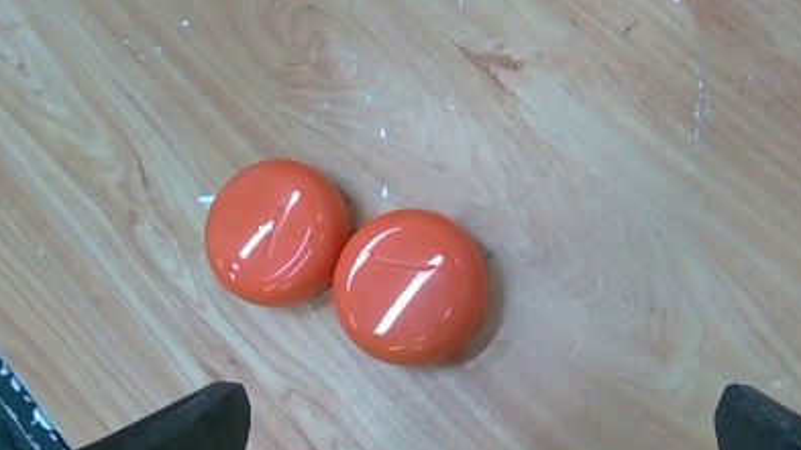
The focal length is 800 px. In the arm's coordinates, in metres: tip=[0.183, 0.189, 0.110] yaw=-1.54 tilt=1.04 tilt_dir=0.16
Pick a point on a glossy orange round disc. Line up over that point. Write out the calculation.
Glossy orange round disc: at (278, 220)
Going straight down, the gripper lands at: (561, 416)
Offset right in the image ~ -0.088 m
Offset up in the image ~ 0.062 m
Image right, in the arm's axes = (cos(yaw), sin(yaw)) = (cos(-1.54), sin(-1.54)) = (0.031, -1.000)
Image up, in the arm's axes = (-sin(yaw), cos(yaw)) = (1.000, 0.031)
Move = offset right * image right + offset up * image up = -0.088 * (0.031, -1.000) + 0.062 * (1.000, 0.031) = (0.059, 0.090) m
Goal = tip + move = (0.183, 0.189) + (0.059, 0.090) = (0.242, 0.279) m
Length of the move = sqrt(0.059**2 + 0.090**2) = 0.108 m
Lined up to begin with (within 0.02 m)? 0.108 >= 0.02, so no
